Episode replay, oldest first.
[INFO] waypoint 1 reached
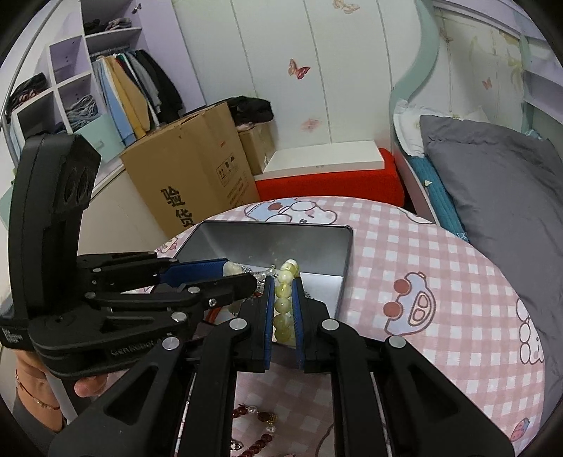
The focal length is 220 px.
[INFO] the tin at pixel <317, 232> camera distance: 0.164 metres.
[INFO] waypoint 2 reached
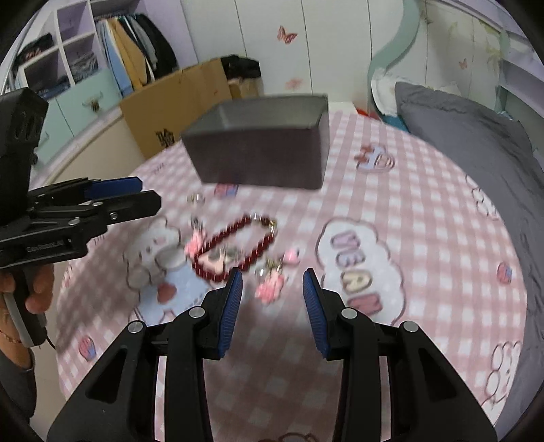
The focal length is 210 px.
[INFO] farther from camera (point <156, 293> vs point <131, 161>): Point <131, 161>.
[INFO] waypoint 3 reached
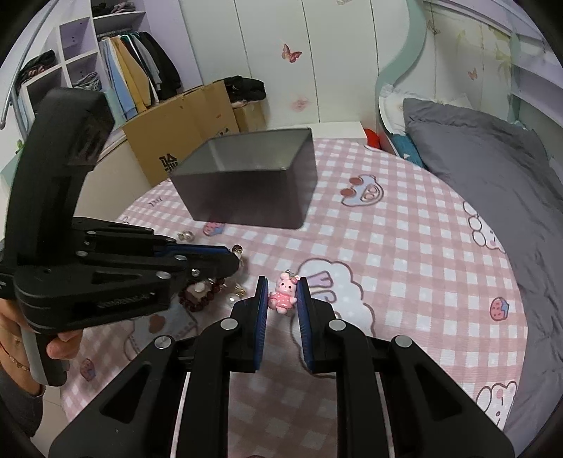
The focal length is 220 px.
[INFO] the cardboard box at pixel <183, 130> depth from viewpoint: 0.727 metres.
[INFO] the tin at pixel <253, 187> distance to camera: 0.186 metres.
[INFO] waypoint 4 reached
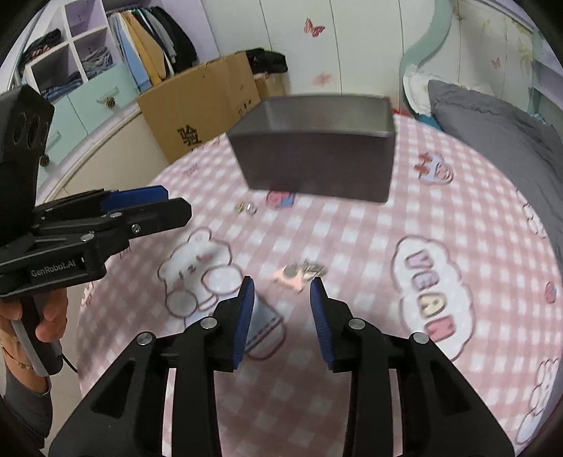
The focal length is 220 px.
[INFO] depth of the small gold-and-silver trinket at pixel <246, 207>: 0.206 metres.
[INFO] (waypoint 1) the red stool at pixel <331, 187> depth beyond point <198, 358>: 0.976 metres.
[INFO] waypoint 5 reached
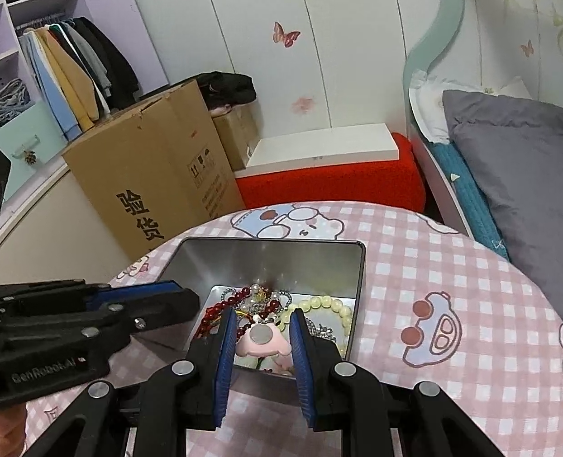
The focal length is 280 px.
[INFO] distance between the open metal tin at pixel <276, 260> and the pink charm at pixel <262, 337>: 0.090 metres.
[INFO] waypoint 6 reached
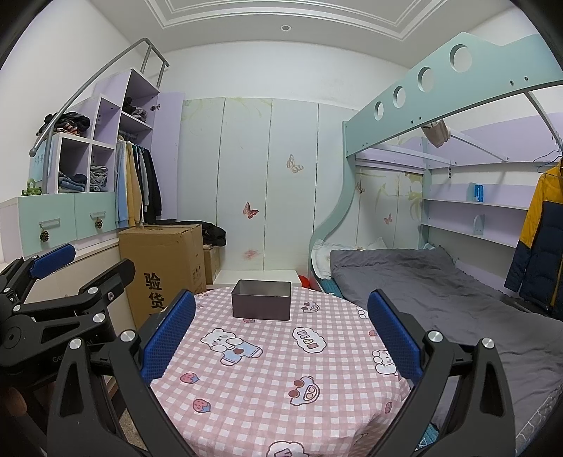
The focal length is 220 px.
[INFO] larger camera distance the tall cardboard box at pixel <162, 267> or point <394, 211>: Point <394, 211>.
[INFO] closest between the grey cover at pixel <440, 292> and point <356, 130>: The grey cover at pixel <440, 292>.
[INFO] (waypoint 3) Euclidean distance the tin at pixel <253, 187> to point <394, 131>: 1.069 metres.
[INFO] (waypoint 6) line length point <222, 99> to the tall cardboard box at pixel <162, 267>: 1.419 metres.
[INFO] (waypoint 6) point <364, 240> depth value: 1.808 metres.
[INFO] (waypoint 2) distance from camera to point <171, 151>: 0.324 metres.
